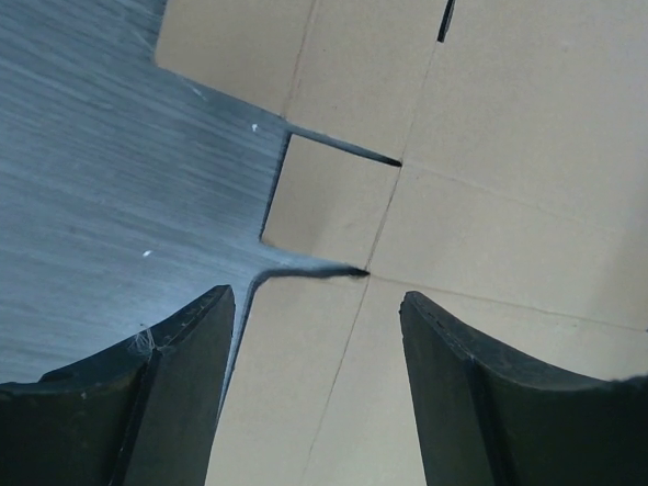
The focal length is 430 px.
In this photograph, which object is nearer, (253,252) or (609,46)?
(253,252)

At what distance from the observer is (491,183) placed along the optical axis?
25.5 centimetres

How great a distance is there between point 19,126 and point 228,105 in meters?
0.079

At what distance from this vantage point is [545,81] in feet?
0.827

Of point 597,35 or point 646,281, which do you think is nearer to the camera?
point 597,35

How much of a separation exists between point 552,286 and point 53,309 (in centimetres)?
30.2

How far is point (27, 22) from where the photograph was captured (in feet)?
0.492

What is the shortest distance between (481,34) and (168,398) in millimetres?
230

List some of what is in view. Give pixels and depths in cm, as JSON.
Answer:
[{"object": "paper box", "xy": [495, 177], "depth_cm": 25.5}]

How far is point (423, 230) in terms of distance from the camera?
24.4cm

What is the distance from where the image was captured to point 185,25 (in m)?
0.170

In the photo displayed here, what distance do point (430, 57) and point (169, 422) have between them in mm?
204

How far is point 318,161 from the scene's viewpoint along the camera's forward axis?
20.8cm

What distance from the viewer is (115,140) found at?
171 mm

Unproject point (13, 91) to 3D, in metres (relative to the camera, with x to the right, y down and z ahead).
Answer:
(-0.113, -0.055, 0.153)

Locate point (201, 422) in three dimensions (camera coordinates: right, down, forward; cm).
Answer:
(-3.2, 4.7, 11.0)

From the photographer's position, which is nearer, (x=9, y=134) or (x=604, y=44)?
(x=9, y=134)

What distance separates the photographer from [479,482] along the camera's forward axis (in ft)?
0.253
